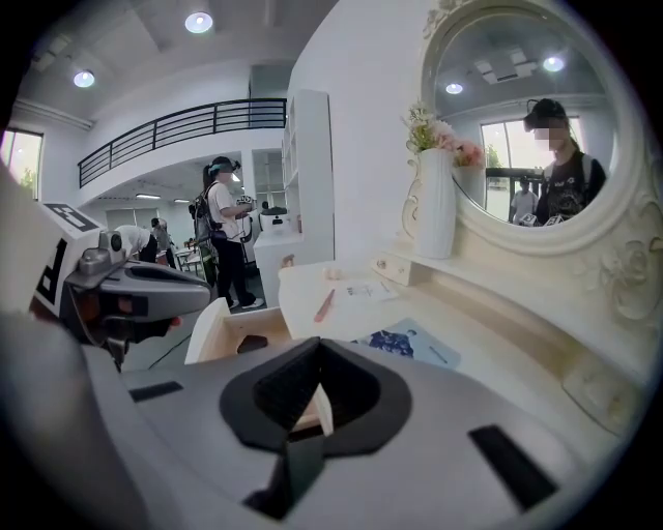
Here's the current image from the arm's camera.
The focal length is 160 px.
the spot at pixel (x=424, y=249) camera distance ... 323 millimetres
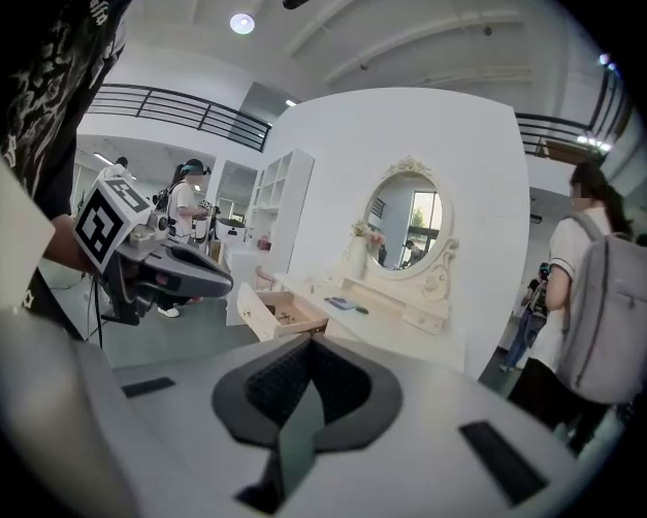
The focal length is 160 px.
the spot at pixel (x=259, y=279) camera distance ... 1451 millimetres
